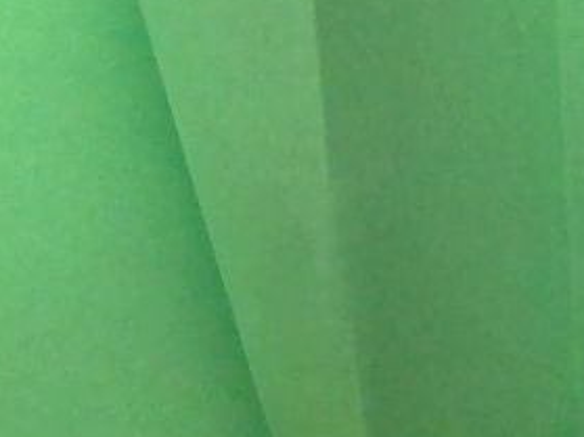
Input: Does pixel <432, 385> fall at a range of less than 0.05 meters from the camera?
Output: No.
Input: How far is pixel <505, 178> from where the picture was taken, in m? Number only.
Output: 0.092
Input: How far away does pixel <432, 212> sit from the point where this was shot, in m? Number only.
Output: 0.089
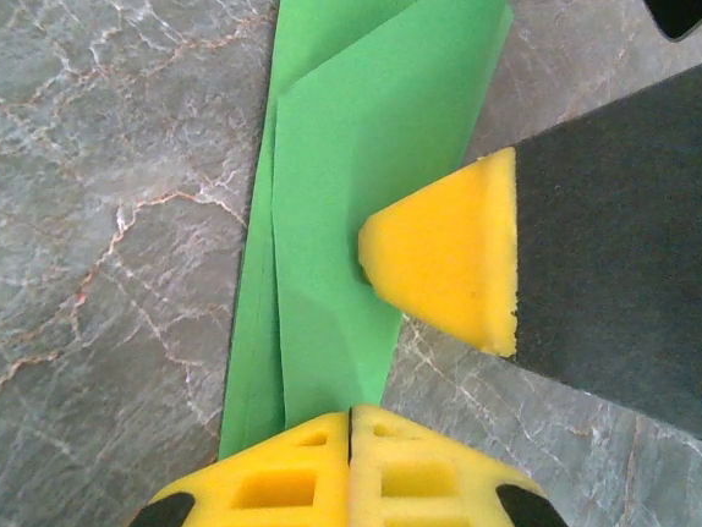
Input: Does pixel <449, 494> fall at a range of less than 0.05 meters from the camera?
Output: No.
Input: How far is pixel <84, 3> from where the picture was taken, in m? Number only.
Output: 0.085
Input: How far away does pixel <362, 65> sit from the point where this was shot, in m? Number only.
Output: 0.113
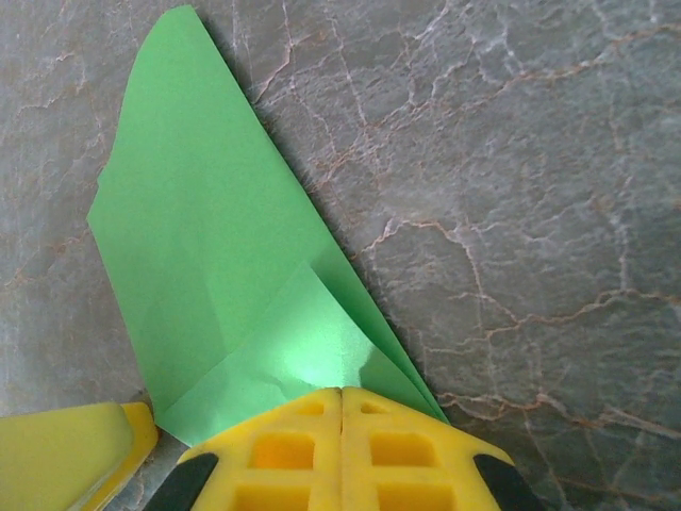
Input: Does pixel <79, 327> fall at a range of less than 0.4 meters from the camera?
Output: Yes.
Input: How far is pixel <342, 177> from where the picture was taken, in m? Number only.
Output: 0.100
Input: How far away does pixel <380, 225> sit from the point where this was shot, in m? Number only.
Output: 0.093
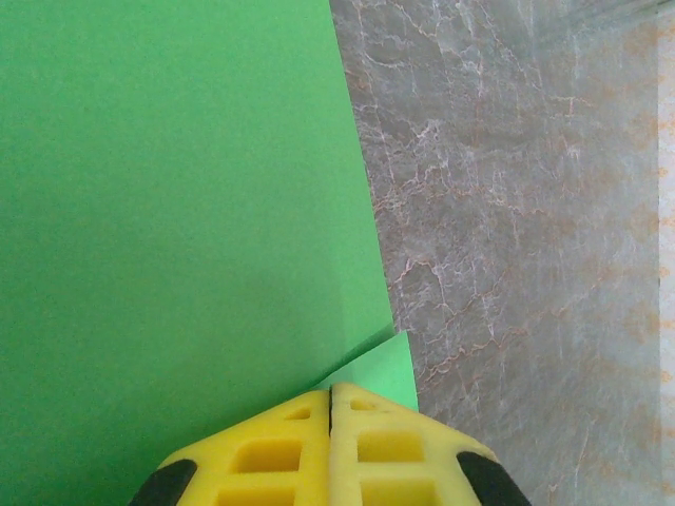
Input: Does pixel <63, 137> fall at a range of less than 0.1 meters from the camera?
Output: Yes.
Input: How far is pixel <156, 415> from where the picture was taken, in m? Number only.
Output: 0.071
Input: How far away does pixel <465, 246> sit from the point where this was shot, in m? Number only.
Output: 0.153
